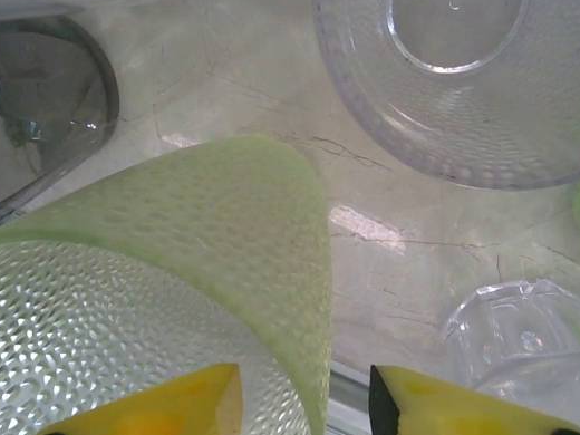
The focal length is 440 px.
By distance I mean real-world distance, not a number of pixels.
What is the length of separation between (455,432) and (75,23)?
0.179 metres

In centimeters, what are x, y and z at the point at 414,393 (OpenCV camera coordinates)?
(2.1, 3.0, 7.4)

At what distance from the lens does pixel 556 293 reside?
0.175 metres

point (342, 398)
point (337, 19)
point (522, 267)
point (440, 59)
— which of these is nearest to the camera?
point (337, 19)

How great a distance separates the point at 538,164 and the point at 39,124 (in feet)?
0.607

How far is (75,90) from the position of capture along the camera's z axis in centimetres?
17.4

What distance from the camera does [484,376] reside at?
0.197 meters

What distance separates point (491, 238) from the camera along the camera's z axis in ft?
0.559

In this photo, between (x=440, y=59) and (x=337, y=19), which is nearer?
(x=337, y=19)

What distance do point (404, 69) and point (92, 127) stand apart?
0.125 m

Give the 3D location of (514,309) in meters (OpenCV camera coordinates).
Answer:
(0.094, 0.039, 0.181)

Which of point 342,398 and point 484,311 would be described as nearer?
point 484,311

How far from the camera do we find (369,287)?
0.189 metres

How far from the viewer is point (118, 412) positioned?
0.230 ft

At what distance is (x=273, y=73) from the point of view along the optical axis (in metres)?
0.160

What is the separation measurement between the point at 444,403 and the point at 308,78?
12.1 cm

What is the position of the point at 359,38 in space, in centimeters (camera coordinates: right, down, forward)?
(2.4, -6.2, 15.1)

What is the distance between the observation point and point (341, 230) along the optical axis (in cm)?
18.0

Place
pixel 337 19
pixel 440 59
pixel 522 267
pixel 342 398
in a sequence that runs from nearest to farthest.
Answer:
pixel 337 19 → pixel 440 59 → pixel 522 267 → pixel 342 398

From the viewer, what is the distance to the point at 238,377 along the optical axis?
0.087 m

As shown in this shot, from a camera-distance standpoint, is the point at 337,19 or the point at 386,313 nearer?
the point at 337,19

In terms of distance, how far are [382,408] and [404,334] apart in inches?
4.80

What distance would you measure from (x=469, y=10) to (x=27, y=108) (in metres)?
0.173
